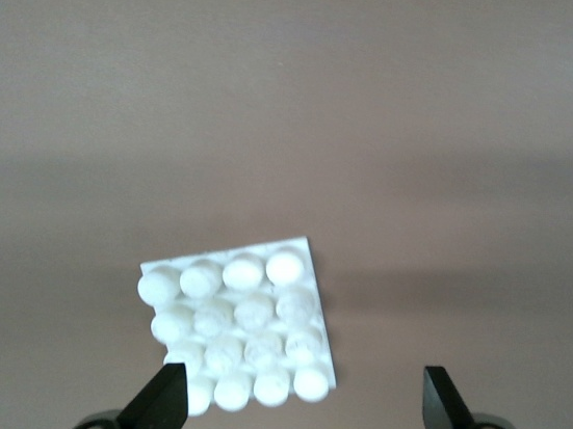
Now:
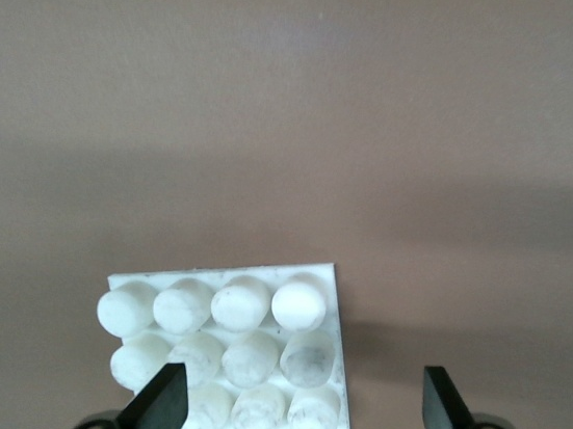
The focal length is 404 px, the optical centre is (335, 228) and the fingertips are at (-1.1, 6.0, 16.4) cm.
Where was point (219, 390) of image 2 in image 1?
[233, 338]
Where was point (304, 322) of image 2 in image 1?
[290, 280]
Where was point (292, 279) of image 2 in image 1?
[279, 251]
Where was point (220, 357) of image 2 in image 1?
[233, 313]
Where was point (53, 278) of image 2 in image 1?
[96, 270]
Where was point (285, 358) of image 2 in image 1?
[279, 307]
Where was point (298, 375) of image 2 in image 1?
[290, 318]
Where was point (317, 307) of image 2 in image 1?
[299, 269]
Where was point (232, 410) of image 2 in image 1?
[244, 350]
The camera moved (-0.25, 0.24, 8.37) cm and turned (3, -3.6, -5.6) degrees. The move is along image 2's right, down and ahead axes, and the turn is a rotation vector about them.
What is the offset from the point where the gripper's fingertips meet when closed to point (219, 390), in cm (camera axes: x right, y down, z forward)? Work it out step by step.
Match in image 1: (233, 338)
Lens distortion: small
Corrected for the turn = (233, 338) rotated by (-3, 3.6, 5.6) degrees = (247, 350)
Shift in y = 350 − 390 = -40 px
Pixels from centre = 350 − 228 = 122 px
Depth = (focal length × move down − pixels from centre × move ahead) / shift = (404 × 0.24 − 122 × 8.37) / (-40) = (96.96 − 1021.14) / (-40) = -924.18 / (-40) = 23.1 cm
Right of the camera ≈ -6.7 cm
Down from the camera ≈ 9.4 cm
From the fingertips = (right, down, depth) − fingertips = (-6.7, 9.4, 23.1) − (-1.1, 6.0, 16.4) = (-5.6, 3.4, 6.7) cm
Would the fingertips close on that exact spot? no
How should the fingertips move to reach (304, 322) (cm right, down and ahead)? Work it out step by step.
Match in image 1: (290, 280)
Lens distortion: small
Corrected for the turn = (290, 280) rotated by (-3, 3.6, 5.6) degrees = (309, 298)
Shift in y = 298 − 322 = -24 px
Pixels from centre = 298 − 228 = 70 px
Depth = (focal length × move down − pixels from centre × move ahead) / shift = (404 × 0.24 − 70 × 8.37) / (-24) = (96.96 − 585.9) / (-24) = -488.94 / (-24) = 20.4 cm
Right of the camera = (x − centre x) × depth / focal length = (304 − 335) × 20.4 / 404 = -1.6 cm
Down from the camera = (y − centre y) × depth / focal length = (322 − 228) × 20.4 / 404 = 4.7 cm
From the fingertips = (right, down, depth) − fingertips = (-1.6, 4.7, 20.4) − (-1.1, 6.0, 16.4) = (-0.5, -1.3, 4.0) cm
Would the fingertips close on that exact spot? no
